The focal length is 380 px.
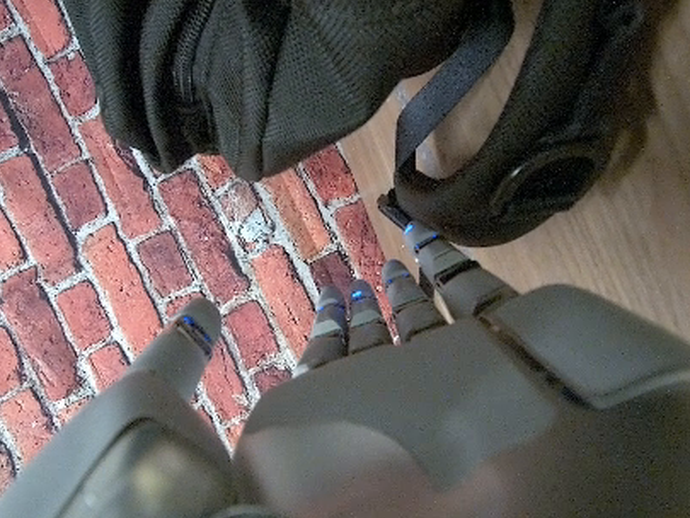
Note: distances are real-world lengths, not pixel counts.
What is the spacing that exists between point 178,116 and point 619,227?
7.46 inches

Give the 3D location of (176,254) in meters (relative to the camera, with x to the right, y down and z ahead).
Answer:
(-0.251, -0.006, 0.542)

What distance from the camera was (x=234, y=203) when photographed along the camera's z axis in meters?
0.55

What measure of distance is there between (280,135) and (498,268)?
0.19 metres

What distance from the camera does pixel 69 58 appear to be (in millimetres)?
531

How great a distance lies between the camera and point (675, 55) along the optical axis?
0.371 feet

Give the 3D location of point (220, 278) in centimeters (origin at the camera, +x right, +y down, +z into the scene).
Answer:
(-18.6, 2.7, 54.7)

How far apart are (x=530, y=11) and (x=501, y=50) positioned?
0.02m

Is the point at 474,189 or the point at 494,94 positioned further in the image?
the point at 494,94

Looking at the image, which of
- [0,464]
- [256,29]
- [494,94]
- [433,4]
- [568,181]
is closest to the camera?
[433,4]

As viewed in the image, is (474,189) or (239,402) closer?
(474,189)

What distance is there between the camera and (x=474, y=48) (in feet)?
0.60

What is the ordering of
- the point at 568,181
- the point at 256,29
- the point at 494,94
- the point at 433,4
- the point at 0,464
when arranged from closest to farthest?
1. the point at 433,4
2. the point at 256,29
3. the point at 568,181
4. the point at 494,94
5. the point at 0,464

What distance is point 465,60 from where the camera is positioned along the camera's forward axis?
190 millimetres

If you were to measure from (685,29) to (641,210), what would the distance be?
0.06m

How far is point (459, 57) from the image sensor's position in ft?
0.63

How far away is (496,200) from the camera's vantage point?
0.451 feet

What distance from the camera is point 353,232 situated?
569 mm

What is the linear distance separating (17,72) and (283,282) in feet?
1.60

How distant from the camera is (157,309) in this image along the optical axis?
539 millimetres

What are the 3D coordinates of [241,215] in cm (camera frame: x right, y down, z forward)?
(-15.6, -5.9, 55.1)

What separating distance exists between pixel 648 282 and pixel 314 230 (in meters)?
0.44

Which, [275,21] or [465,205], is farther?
[465,205]
